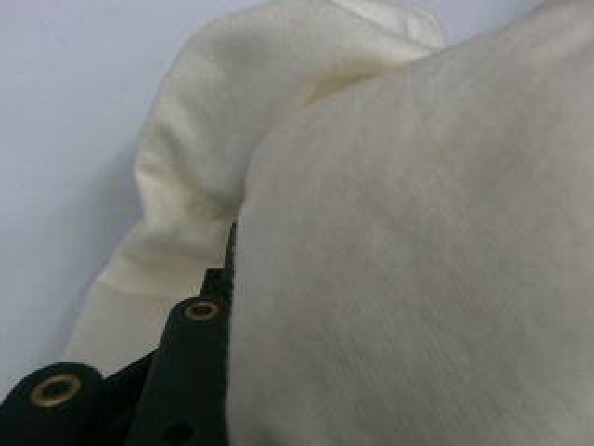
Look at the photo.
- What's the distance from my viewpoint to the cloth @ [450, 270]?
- About 5.7 cm.
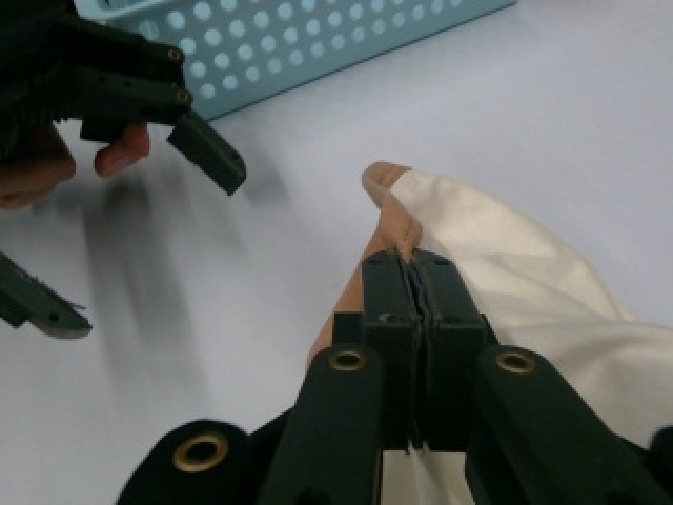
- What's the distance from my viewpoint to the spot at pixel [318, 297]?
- About 21.9 cm.
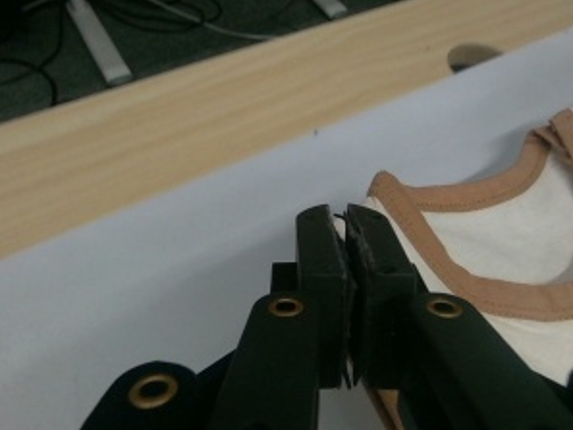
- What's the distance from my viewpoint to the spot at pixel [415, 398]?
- About 6.9 cm.
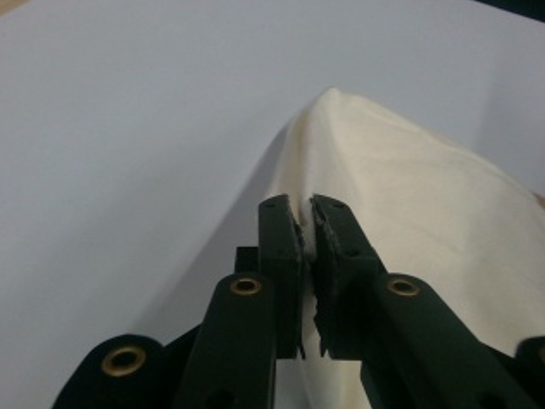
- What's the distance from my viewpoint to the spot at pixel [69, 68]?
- About 21.6 cm.
